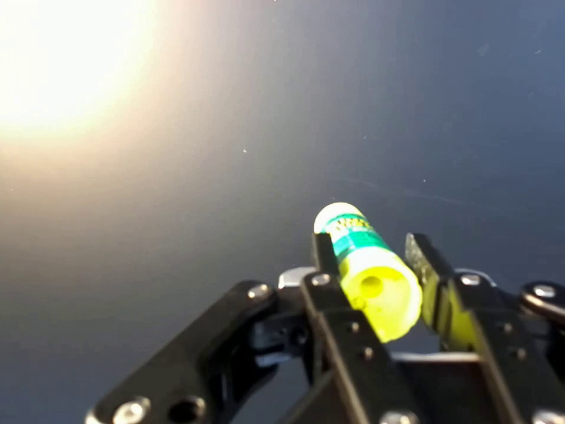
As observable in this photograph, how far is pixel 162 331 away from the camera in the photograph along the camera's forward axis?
36.3 cm

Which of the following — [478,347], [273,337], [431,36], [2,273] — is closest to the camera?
[478,347]

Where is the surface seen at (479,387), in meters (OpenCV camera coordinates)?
(0.040, 0.036, 0.087)

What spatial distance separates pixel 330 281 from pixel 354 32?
253 mm

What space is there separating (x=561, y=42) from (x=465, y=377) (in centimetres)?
31.7

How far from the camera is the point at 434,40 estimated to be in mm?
317

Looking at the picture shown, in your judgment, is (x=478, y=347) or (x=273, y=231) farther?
(x=273, y=231)

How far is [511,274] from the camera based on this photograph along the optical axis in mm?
331

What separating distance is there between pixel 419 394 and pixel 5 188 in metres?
0.377

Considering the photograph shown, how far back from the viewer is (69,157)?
350 millimetres

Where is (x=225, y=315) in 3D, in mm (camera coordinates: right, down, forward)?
(-14, 26, 108)

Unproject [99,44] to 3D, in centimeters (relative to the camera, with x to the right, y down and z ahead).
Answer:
(-14.1, -13.0, 33.9)

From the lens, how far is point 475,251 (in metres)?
0.331

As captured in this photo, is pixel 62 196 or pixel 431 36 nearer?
pixel 431 36

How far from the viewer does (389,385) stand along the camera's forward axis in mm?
77

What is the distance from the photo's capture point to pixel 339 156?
1.086 feet

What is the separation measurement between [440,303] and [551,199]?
0.246 meters

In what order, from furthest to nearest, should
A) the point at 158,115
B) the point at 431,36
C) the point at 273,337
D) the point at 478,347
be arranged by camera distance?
the point at 158,115
the point at 431,36
the point at 273,337
the point at 478,347

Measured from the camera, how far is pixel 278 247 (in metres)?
0.344

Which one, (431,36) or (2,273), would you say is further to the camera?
(2,273)

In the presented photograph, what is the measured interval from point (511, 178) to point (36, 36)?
38.1 cm

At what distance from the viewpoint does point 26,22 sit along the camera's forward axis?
0.342 m

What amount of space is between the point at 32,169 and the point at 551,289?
1.205 feet
